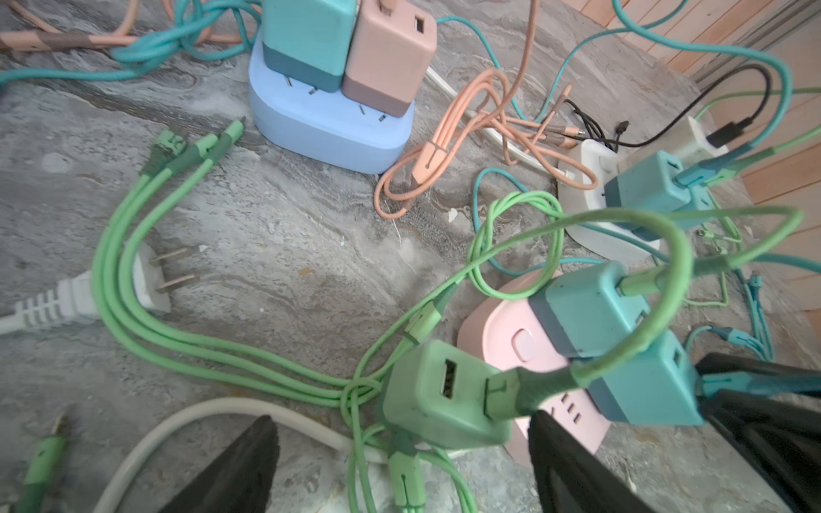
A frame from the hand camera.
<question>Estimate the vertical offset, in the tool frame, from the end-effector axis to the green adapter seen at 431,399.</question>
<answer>up: 0.4 cm</answer>
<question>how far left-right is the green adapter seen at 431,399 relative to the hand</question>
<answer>right: 1.1 cm</answer>
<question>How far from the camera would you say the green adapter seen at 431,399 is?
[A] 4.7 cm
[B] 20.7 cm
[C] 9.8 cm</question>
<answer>C</answer>
